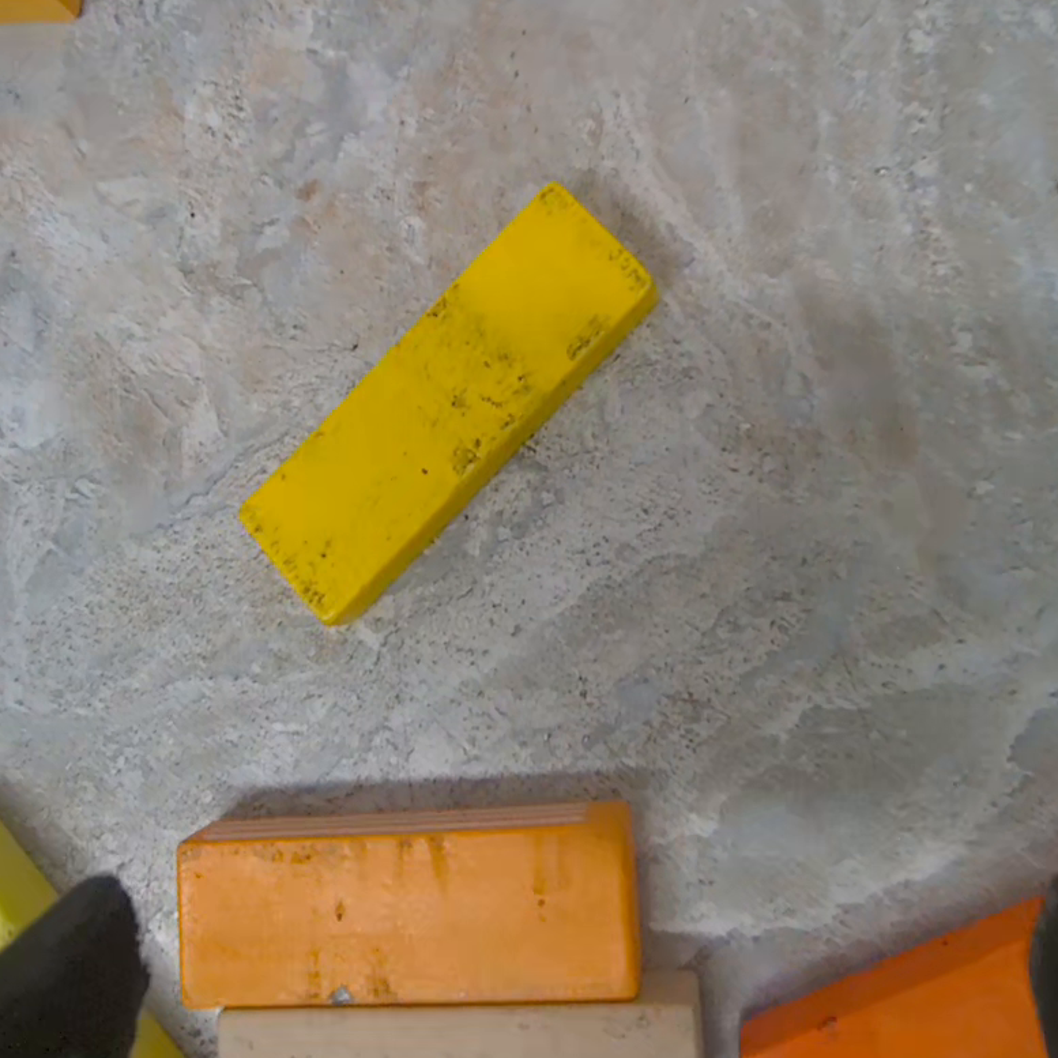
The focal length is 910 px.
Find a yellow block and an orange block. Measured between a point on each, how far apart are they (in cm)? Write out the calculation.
Yellow block: at (550, 296), depth ≈ 18.1 cm
Orange block: at (441, 903), depth ≈ 17.2 cm
Difference across the image ≈ 10.9 cm
Depth difference = 18.1 - 17.2 = 0.9 cm
Straight-line distance = sqrt(difference across the image^2 + depth difference^2) = sqrt(10.9^2 + 0.9^2) = 10.9 cm
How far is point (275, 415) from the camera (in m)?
0.203
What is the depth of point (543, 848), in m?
0.170
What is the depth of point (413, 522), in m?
0.180
